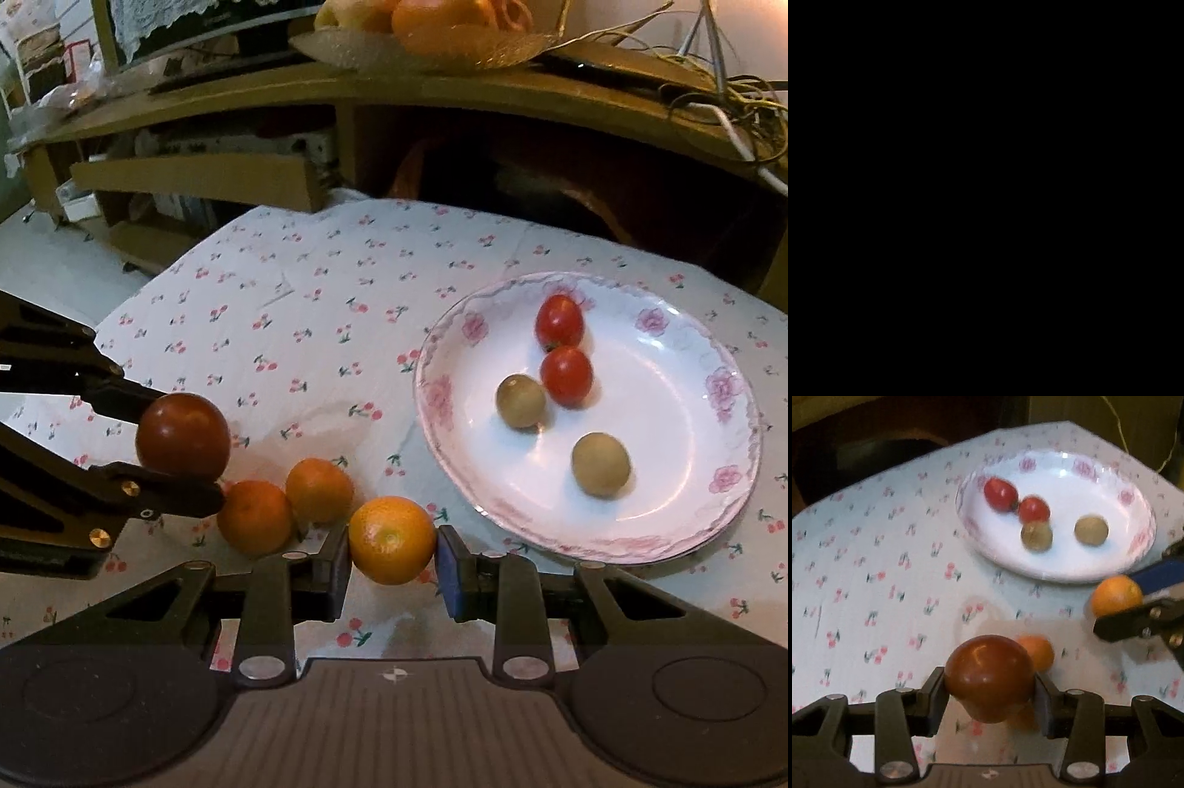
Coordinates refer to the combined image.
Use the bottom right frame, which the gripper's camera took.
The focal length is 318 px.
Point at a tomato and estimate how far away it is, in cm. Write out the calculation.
Position in the image: (990, 677)
Edge pixels: (944, 679), (1034, 679)
Size in the image = 1034 - 944 = 90 px
Physical size ≈ 3.9 cm
Distance from the camera = focal length · physical size / size in the image = 318 · 3.9 / 90 = 13.8 cm
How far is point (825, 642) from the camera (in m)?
0.223
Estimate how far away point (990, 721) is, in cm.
13.8
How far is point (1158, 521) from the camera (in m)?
0.295
